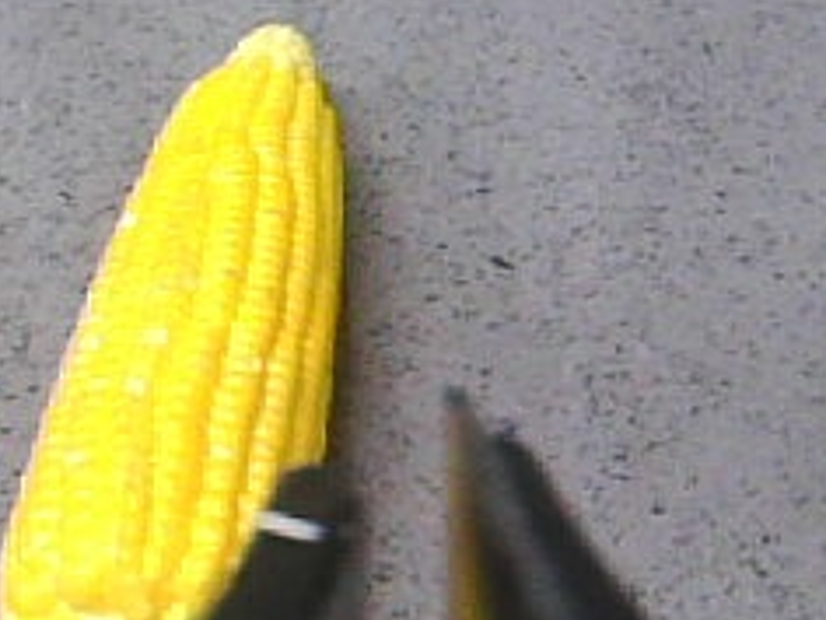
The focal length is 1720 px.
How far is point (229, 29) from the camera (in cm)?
46.3
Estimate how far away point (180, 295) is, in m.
0.316
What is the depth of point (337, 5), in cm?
47.1
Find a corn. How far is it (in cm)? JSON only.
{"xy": [194, 380], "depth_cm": 29.9}
